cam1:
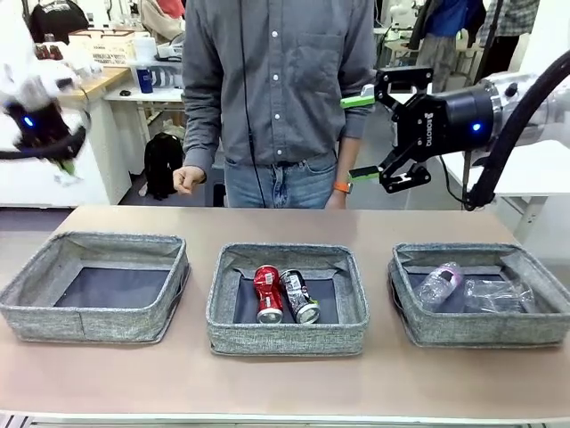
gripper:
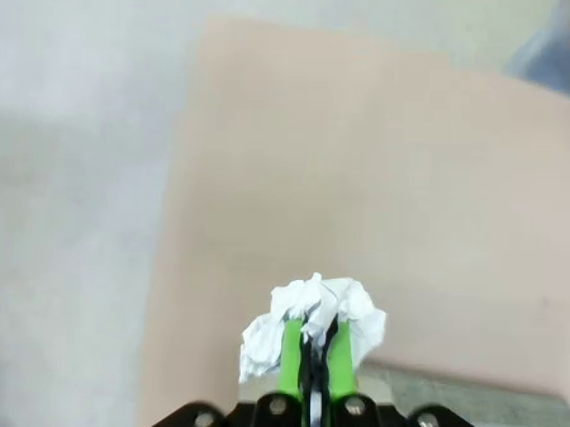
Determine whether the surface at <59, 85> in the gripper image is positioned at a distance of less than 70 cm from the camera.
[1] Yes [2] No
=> [2]
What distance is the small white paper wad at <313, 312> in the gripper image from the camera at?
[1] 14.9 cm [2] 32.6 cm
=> [1]
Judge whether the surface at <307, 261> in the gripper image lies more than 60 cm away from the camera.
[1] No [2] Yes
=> [1]
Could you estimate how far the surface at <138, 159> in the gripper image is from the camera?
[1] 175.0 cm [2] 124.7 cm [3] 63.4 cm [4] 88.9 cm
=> [2]
